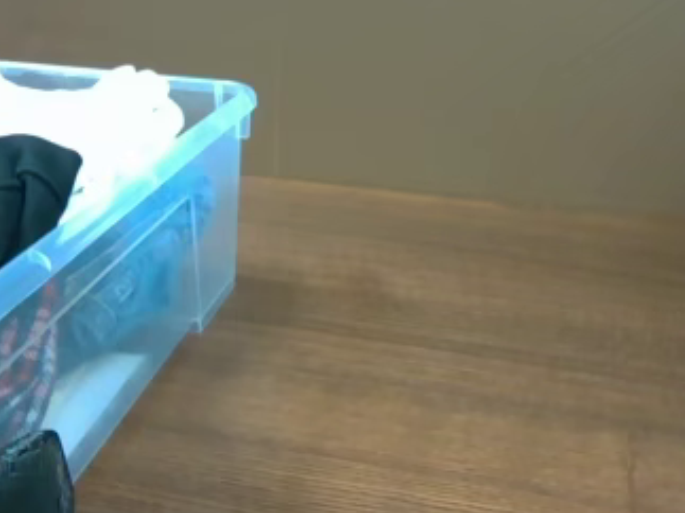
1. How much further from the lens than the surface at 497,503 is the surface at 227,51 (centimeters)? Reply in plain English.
The surface at 227,51 is farther by 28.7 centimeters.
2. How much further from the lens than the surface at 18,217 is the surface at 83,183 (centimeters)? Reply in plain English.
The surface at 83,183 is farther by 9.8 centimeters.
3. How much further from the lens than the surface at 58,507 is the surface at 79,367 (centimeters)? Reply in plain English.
The surface at 79,367 is farther by 23.4 centimeters.
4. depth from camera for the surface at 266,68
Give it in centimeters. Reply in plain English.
61.0 centimeters or so.
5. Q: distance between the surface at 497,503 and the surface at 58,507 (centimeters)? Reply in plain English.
It comes to 26.6 centimeters.
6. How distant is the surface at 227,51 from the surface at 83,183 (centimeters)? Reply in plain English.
Best guess: 28.3 centimeters.
